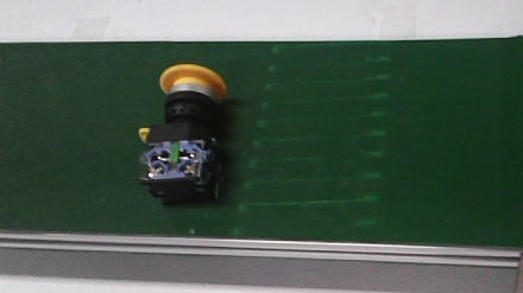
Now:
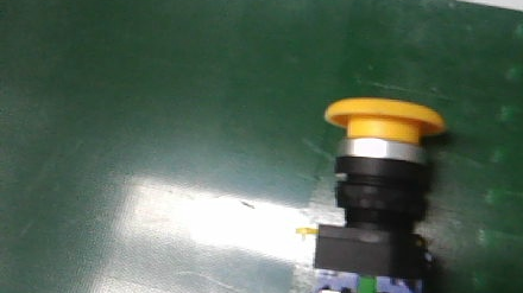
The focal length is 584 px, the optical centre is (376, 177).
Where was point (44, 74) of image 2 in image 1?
[103, 103]
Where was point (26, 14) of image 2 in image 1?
[92, 77]
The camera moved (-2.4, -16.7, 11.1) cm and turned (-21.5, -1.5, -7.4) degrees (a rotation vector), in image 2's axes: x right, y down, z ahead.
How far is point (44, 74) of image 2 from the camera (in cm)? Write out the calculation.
Same point in image 1: (103, 103)
Lens distortion: small
With the camera's turn undone = (103, 103) rotated by (21.5, 1.5, 7.4) degrees = (113, -181)
Shift in y = -181 - 74 = -255 px
Pixels from centre = -181 - 177 = -358 px
Depth = (focal length * move down - pixels from centre * move ahead) / shift = (584 * (-16.7) - (-358) * 11.1) / (-255) = (-9752.8 - (-3973.8)) / (-255) = -5779 / (-255) = 22.7 cm
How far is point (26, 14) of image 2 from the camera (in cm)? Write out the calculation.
Same point in image 1: (92, 77)
Lens distortion: small
With the camera's turn undone = (92, 77) rotated by (21.5, 1.5, 7.4) degrees = (99, -217)
Shift in y = -217 - 14 = -231 px
Pixels from centre = -217 - 177 = -394 px
Depth = (focal length * move down - pixels from centre * move ahead) / shift = (584 * (-16.7) - (-394) * 11.1) / (-231) = (-9752.8 - (-4373.4)) / (-231) = -5379.4 / (-231) = 23.3 cm
